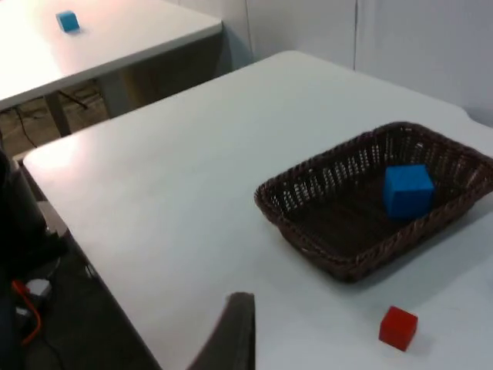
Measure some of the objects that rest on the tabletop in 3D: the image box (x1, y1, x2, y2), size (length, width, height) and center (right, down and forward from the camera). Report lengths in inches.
1. red cube: [379, 306, 418, 352], [1.2, 1.1, 1.2], [6.3, 6.1, 19.4] in

